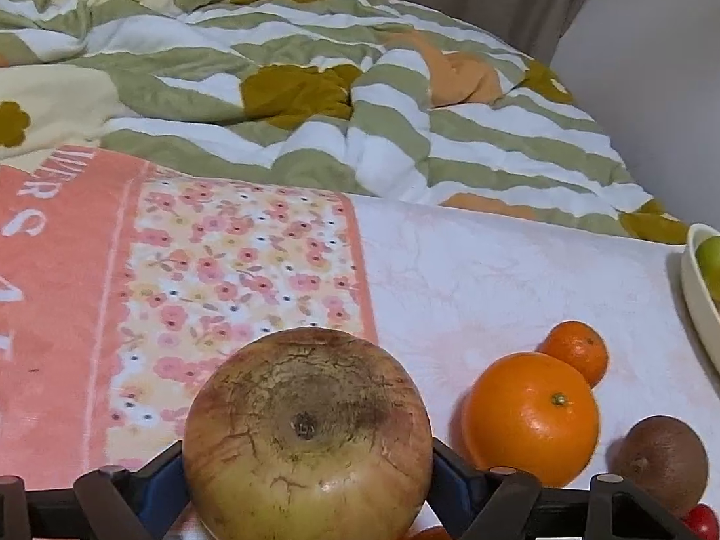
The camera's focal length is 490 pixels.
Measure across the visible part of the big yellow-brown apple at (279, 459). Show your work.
True size ≈ 6.3 cm
Edges: (187, 479), (430, 428)
Size in pixels = √((430 − 187)² + (479 − 428)²) = 248 px
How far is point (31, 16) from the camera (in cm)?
55.5
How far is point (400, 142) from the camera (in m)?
0.546
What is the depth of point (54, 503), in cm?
8.9
